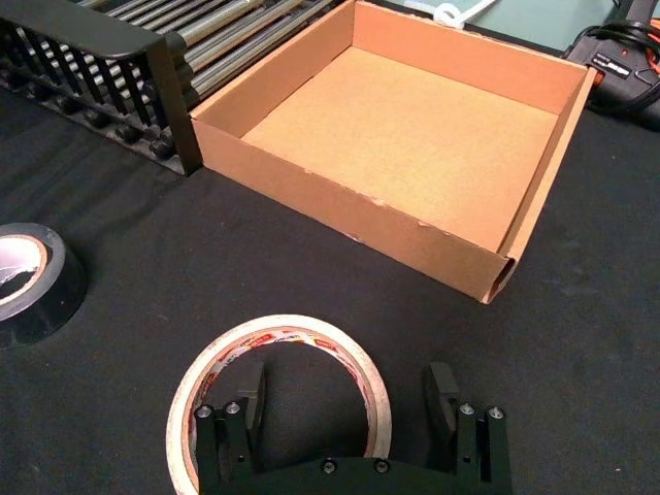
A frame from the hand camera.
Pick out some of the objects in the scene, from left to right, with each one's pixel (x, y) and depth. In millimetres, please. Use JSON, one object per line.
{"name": "black tape roll", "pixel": [53, 293], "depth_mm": 187}
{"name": "beige tape roll", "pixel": [180, 435], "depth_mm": 160}
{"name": "metal roller conveyor", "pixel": [190, 18], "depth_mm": 373}
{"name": "metal roller conveyor", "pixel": [198, 50], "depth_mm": 232}
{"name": "metal roller conveyor", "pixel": [206, 81], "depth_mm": 246}
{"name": "metal roller conveyor", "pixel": [218, 45], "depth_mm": 243}
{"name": "metal roller conveyor", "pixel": [221, 18], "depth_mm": 236}
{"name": "cardboard box", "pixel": [438, 150], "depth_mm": 283}
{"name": "black power tool", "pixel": [624, 51], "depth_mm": 293}

